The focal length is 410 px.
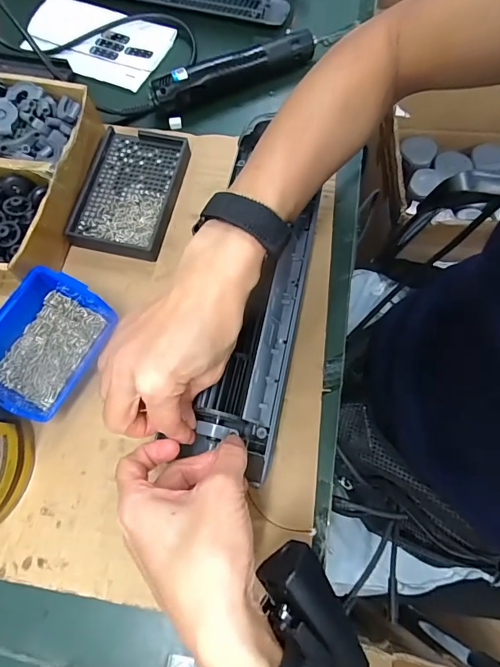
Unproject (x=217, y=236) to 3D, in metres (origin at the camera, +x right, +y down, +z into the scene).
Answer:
(-0.021, -0.063, 0.253)

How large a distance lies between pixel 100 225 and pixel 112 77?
0.716ft

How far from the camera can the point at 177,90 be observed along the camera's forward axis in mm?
415

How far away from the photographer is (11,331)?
13.53 inches

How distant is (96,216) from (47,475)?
238 mm

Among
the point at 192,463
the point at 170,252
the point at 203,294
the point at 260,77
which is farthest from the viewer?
the point at 260,77

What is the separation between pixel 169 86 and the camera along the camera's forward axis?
414 mm

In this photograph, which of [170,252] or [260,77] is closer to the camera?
[170,252]

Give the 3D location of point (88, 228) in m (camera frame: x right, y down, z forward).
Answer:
(-0.159, -0.104, 0.379)

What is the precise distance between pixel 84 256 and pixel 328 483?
0.995 ft

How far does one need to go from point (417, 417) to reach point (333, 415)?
0.08 meters

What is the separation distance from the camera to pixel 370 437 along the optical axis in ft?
1.30

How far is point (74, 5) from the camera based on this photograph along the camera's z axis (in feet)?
1.60

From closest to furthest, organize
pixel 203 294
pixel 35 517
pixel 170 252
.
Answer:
pixel 203 294 → pixel 35 517 → pixel 170 252

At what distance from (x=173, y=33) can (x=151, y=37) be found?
0.03 metres

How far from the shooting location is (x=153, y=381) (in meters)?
0.23

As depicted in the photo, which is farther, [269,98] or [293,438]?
[269,98]

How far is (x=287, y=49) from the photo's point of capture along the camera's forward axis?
1.445ft

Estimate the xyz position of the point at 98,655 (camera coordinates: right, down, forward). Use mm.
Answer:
(-110, 229, 305)

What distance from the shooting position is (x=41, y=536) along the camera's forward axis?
317 mm

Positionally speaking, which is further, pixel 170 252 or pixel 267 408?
pixel 170 252

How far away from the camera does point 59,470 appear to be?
1.089 ft

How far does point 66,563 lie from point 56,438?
91 mm
